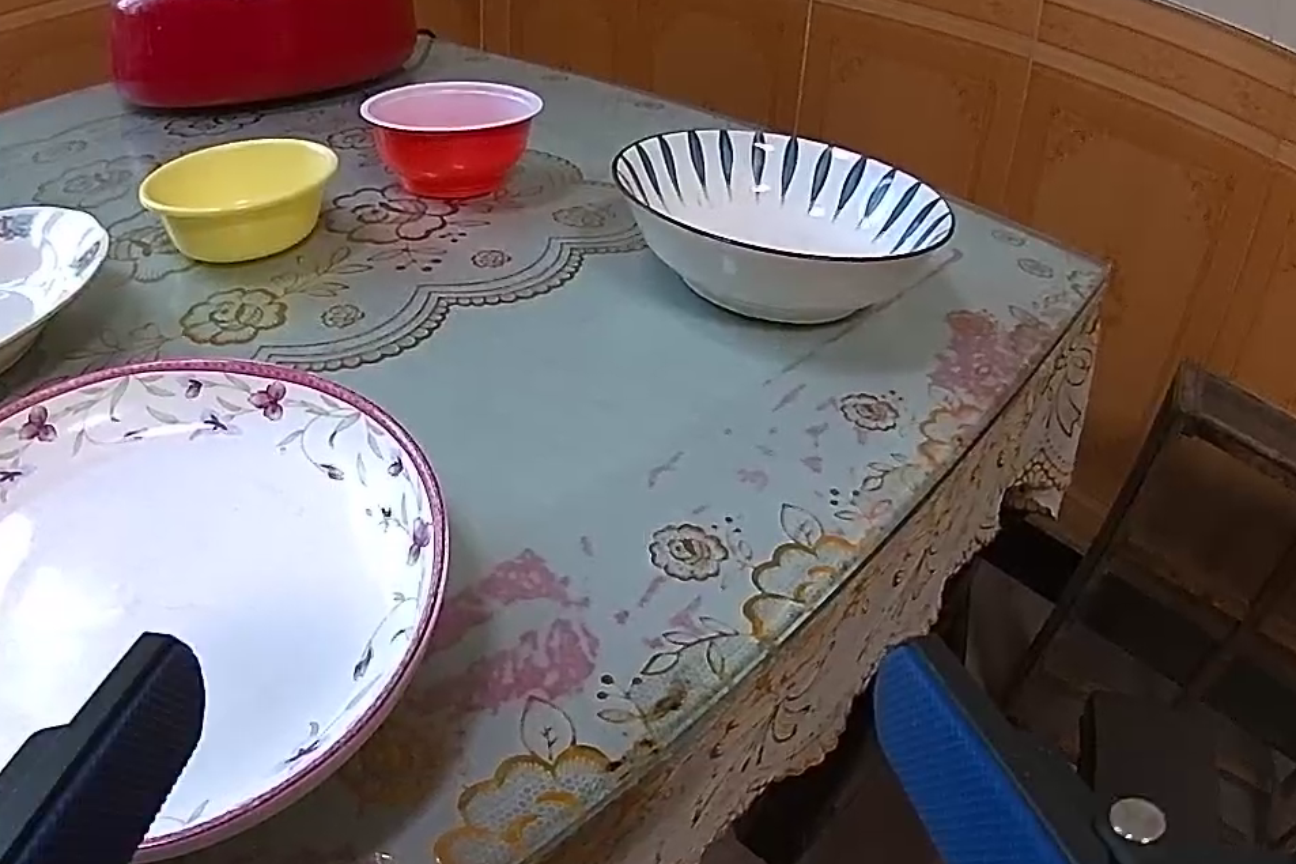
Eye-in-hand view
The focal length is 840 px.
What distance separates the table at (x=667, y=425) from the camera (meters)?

0.334

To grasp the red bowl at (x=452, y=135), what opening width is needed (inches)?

3.7

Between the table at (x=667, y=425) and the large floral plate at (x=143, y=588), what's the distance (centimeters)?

20.7

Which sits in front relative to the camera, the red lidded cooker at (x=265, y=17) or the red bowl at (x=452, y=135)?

red bowl

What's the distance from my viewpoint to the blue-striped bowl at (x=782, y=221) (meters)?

0.476

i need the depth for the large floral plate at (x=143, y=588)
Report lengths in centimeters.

24.4

